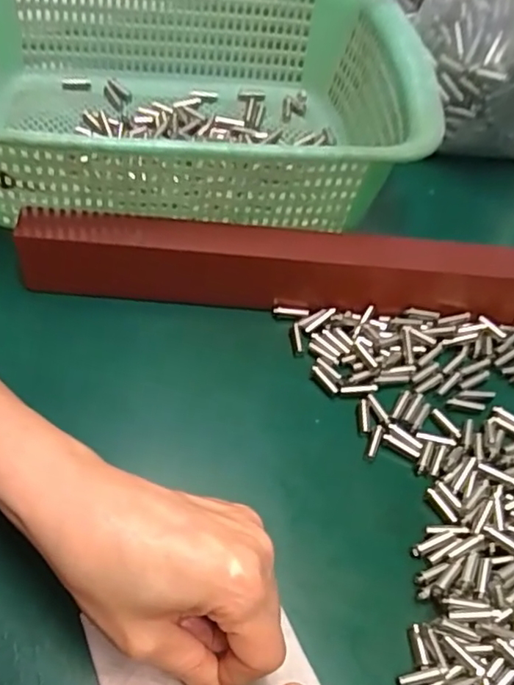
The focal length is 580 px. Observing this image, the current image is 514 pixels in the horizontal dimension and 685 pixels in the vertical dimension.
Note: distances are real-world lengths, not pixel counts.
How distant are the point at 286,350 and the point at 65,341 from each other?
0.433 feet

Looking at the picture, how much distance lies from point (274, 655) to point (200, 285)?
23.0cm

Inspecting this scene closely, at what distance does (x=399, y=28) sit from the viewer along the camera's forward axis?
1.499 feet

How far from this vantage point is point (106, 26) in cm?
48.9

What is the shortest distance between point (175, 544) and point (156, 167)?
226mm

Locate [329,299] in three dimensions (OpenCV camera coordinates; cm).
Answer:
(4.2, -1.7, 38.1)

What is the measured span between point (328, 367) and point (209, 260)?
0.294ft

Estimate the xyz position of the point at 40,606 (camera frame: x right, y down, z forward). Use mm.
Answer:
(-98, 118, 230)

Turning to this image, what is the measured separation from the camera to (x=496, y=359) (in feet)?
1.216

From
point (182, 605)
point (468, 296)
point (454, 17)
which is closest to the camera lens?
point (182, 605)

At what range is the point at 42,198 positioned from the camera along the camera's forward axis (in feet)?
1.154

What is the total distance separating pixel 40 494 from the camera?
193 millimetres

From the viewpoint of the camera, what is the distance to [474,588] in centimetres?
25.5

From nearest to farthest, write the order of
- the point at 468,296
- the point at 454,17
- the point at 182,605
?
the point at 182,605 → the point at 468,296 → the point at 454,17

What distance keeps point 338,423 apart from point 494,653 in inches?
5.55

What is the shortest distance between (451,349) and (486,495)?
0.100 m

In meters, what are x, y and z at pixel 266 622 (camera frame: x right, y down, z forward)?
(0.004, 0.098, 0.183)

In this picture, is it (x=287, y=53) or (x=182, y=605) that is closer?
(x=182, y=605)

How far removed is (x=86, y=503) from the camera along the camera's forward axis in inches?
7.58

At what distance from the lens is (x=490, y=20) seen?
1.522 ft

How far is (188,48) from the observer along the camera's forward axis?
50.7 centimetres

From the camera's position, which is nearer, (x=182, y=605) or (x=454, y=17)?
(x=182, y=605)
